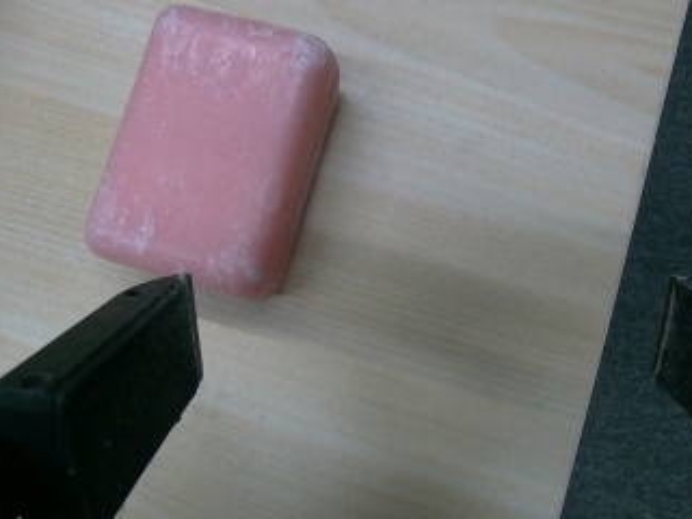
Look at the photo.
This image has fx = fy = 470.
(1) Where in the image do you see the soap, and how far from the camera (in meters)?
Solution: (213, 150), 0.131 m
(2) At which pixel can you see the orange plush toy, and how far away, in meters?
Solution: I can't spot any orange plush toy.
